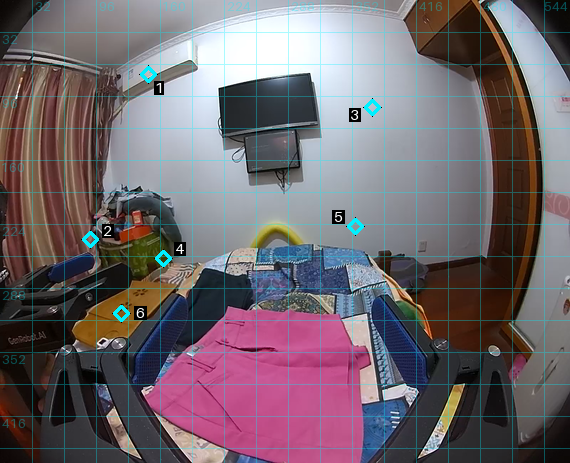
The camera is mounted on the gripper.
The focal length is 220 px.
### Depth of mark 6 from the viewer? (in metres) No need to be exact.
0.7

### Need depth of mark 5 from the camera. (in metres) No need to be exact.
1.7

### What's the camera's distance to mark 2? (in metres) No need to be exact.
1.5

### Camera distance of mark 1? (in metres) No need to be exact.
1.4

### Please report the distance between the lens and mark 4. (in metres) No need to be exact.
1.8

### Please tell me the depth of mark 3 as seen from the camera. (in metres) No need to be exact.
1.4

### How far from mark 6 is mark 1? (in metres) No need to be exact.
2.0

